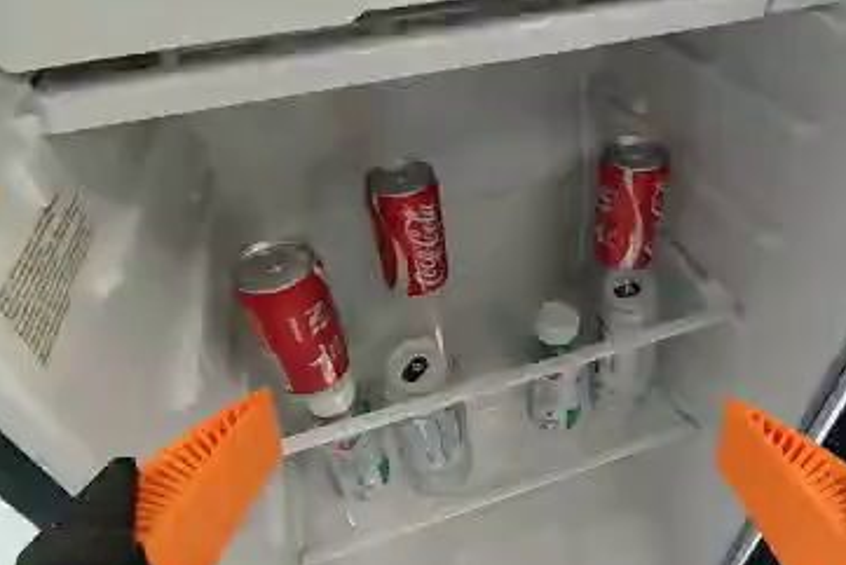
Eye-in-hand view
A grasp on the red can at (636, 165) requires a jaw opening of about 5.3 cm.
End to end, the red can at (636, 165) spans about 11.3 cm.
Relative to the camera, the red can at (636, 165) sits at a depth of 43.9 cm.
